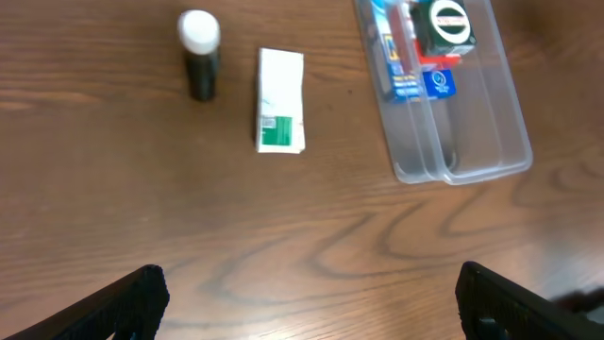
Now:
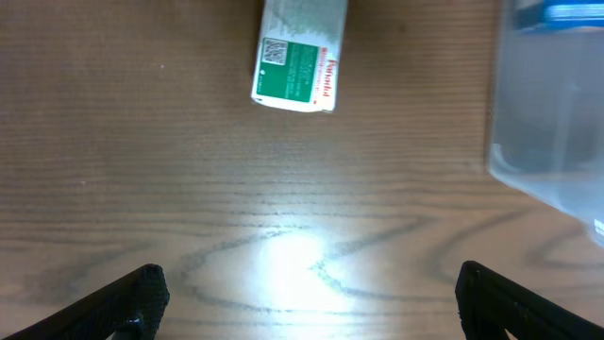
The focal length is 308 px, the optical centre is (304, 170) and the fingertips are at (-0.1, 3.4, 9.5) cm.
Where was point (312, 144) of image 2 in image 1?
[294, 175]
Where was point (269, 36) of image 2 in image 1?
[264, 113]
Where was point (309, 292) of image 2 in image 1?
[307, 281]
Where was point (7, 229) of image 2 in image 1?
[80, 265]
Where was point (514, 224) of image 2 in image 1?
[423, 210]
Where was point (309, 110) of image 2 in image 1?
[290, 151]
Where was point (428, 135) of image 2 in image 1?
[358, 162]
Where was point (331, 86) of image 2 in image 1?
[301, 136]
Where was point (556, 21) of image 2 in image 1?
[400, 96]
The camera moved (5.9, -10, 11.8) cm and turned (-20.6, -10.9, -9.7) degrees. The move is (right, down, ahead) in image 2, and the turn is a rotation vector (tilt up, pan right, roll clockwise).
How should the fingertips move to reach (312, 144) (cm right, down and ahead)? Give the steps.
Match in image 1: (294, 175)
Lens distortion: small
Corrected for the turn = (294, 175) rotated by (20.6, 10.9, 9.7) degrees = (364, 63)
Parallax in y = 63 - 144 = -81 px
Pixels from centre = 63 - 170 = -107 px
Depth = (focal length * move down - pixels from centre * move ahead) / parallax = (308 * (-10) - (-107) * 11.8) / (-81) = (-3080 - (-1262.6)) / (-81) = -1817.4 / (-81) = 22.4 cm
Right of the camera = (x - centre x) * depth / focal length = (312 - 304) * 22.4 / 308 = 0.6 cm
Down from the camera = (y - centre y) * depth / focal length = (144 - 170) * 22.4 / 308 = -1.9 cm
Offset = (right, down, depth) - fingertips = (0.6, -1.9, 22.4) - (-0.1, 3.4, 9.5) = (0.7, -5.3, 12.9) cm
If I closed now, would that point be between the fingertips? no
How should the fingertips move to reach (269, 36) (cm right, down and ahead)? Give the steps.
Match in image 1: (264, 113)
Lens distortion: small
Corrected for the turn = (264, 113) rotated by (20.6, 10.9, 9.7) degrees = (344, -17)
Parallax in x = 344 - 269 = 75 px
Pixels from centre = 344 - 304 = 40 px
Depth = (focal length * move right - pixels from centre * move ahead) / parallax = (308 * 5.9 - 40 * 11.8) / 75 = (1817.2 - 472) / 75 = 1345.2 / 75 = 17.9 cm
Right of the camera = (x - centre x) * depth / focal length = (269 - 304) * 17.9 / 308 = -2.0 cm
Down from the camera = (y - centre y) * depth / focal length = (36 - 170) * 17.9 / 308 = -7.8 cm
Offset = (right, down, depth) - fingertips = (-2.0, -7.8, 17.9) - (-0.1, 3.4, 9.5) = (-1.9, -11.2, 8.4) cm
If I closed now, would that point be between the fingertips? no
